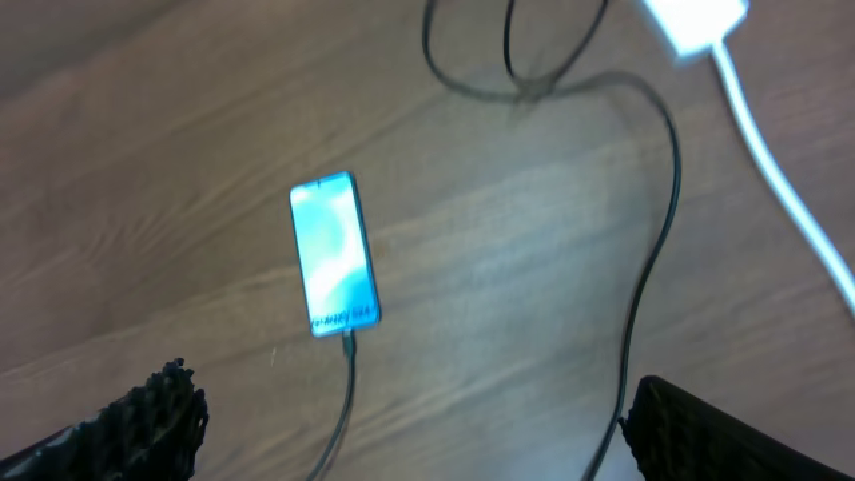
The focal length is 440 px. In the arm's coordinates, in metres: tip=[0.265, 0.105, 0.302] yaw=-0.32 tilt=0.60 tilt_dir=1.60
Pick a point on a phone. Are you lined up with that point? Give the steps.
Phone: at (342, 305)
Where the gripper would land if it went straight down: (503, 320)
Offset right in the picture ≈ -0.157 m
Offset up in the picture ≈ 0.012 m
Picture right, in the arm's axes = (cos(yaw), sin(yaw)) = (cos(-0.32), sin(-0.32)) = (0.949, -0.315)
Picture up, in the arm's axes = (-sin(yaw), cos(yaw)) = (0.315, 0.949)
Move = offset right * picture right + offset up * picture up = -0.157 * (0.949, -0.315) + 0.012 * (0.315, 0.949) = (-0.145, 0.061) m
New position = tip + move = (0.265, 0.105) + (-0.145, 0.061) = (0.120, 0.166) m
Distance to move = sqrt((-0.145)^2 + 0.061^2) = 0.157 m
Lined up (within 0.02 m)? 0.157 >= 0.02, so no
